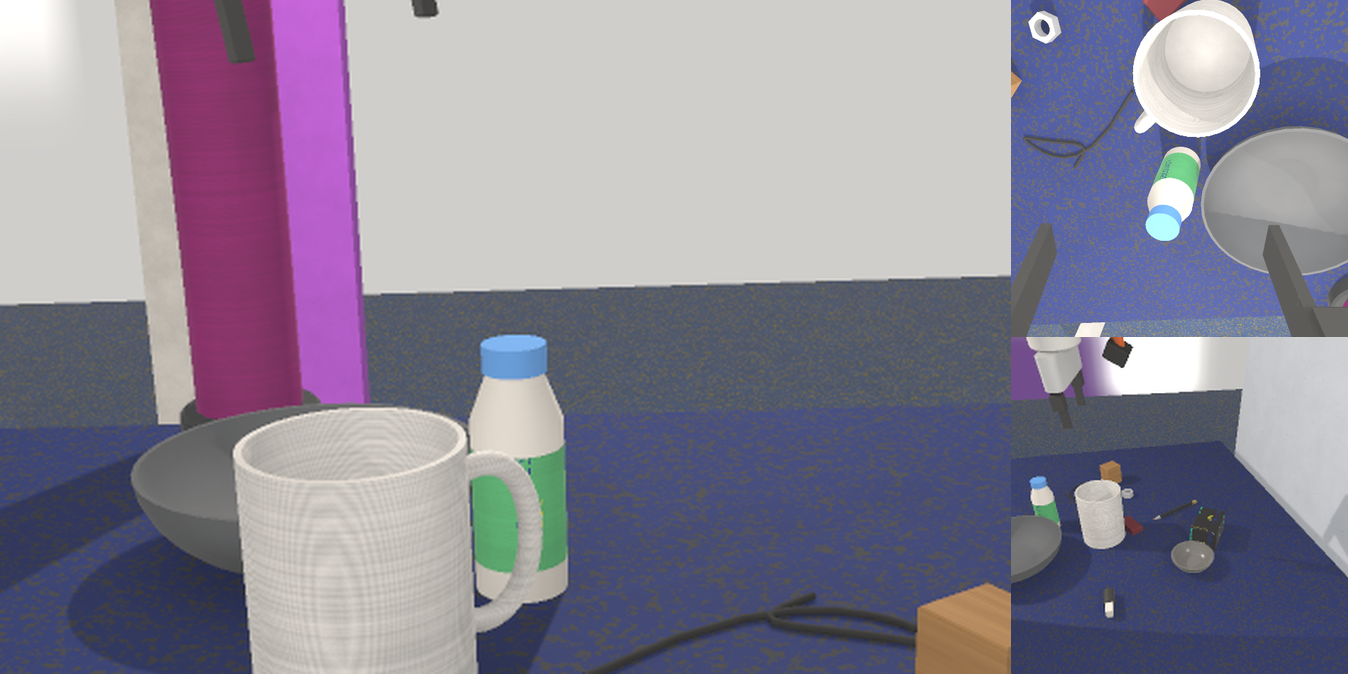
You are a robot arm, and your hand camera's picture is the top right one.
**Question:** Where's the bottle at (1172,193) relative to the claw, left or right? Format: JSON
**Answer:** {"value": "right"}

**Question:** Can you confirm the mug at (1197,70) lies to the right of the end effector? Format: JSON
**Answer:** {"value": true}

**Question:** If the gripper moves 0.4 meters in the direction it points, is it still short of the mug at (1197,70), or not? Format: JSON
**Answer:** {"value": false}

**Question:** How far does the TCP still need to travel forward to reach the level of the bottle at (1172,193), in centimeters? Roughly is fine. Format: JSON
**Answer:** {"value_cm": 17}

